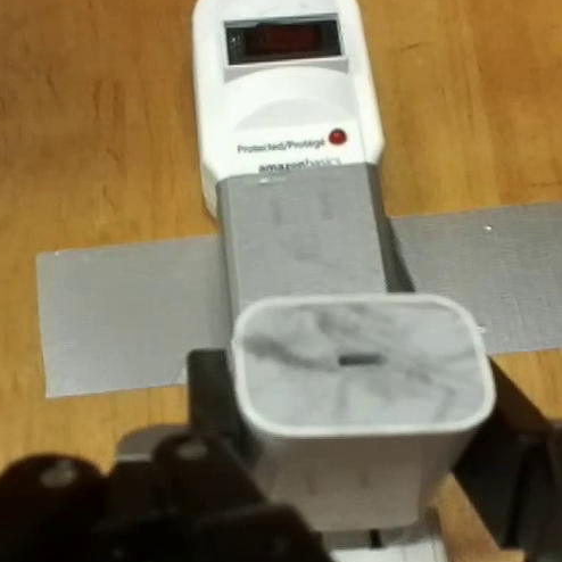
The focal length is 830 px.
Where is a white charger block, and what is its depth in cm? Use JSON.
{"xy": [362, 370], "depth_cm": 14.1}
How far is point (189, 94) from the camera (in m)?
0.271
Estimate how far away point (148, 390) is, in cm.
23.1
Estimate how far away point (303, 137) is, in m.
0.228
